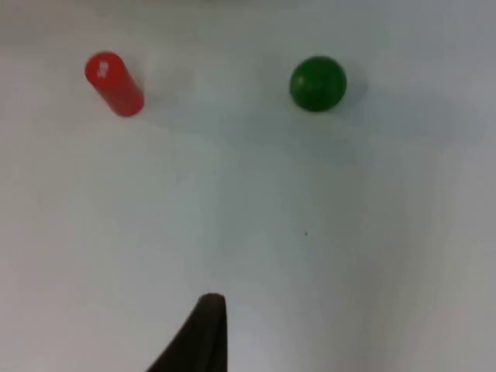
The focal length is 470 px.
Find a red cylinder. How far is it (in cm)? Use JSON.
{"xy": [113, 84], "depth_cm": 34.4}
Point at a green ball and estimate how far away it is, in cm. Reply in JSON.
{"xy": [318, 82], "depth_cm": 36.1}
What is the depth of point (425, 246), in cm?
36.5
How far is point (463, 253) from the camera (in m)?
0.362
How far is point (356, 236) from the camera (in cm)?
36.9
